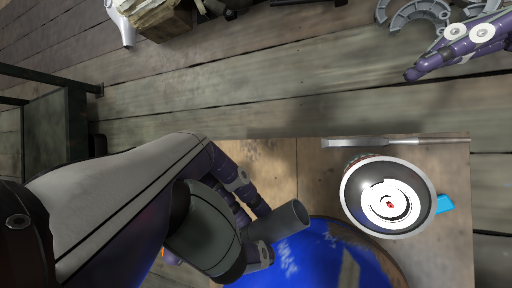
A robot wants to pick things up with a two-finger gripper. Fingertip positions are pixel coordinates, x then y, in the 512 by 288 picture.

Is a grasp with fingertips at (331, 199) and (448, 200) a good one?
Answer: Yes

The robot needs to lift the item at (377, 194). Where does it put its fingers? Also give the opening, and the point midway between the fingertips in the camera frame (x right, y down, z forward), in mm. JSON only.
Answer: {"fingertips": [[336, 219], [439, 168]], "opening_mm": 90, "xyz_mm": [109, 45, 169]}

